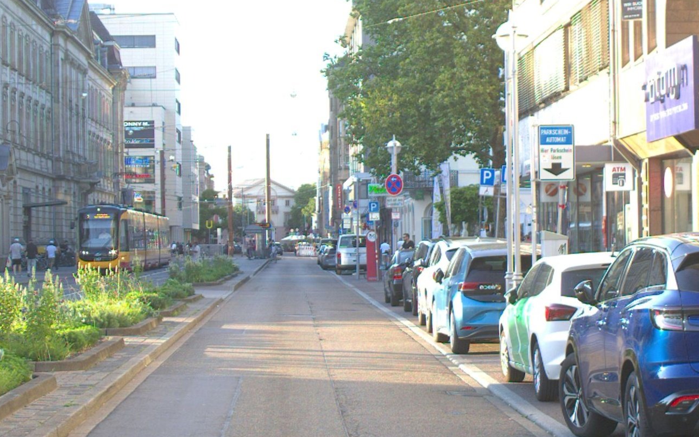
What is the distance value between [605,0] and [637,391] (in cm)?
2932

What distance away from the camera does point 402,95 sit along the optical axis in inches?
2781

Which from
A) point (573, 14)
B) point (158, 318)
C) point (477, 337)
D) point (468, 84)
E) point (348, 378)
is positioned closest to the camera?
point (348, 378)

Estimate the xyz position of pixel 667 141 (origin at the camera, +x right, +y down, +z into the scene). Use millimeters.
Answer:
(5715, -1370, 33614)

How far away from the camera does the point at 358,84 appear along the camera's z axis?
74390 mm

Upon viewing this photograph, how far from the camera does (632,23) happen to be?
38382 millimetres

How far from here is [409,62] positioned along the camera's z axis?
248ft

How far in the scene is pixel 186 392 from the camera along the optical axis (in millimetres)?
19634

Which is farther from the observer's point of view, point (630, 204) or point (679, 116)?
point (630, 204)

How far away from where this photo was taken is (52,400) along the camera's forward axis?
17.3 metres

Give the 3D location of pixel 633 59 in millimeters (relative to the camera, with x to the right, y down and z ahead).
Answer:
(5848, -3251, 38552)

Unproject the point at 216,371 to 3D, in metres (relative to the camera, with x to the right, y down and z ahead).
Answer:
(-1.65, 1.89, 23.14)

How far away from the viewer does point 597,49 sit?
1674 inches

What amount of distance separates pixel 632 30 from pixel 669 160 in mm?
2822

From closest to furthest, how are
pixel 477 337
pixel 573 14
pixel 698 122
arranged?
pixel 477 337, pixel 698 122, pixel 573 14

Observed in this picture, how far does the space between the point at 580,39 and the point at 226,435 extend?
31.4m

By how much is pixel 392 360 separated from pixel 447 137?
4347 centimetres

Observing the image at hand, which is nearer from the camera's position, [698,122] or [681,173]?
[698,122]

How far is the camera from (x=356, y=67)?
7638cm

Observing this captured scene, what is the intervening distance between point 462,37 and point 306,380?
50110 mm

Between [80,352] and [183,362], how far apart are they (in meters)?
2.70

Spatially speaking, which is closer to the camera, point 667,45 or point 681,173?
point 667,45

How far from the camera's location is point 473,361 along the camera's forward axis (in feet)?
82.5
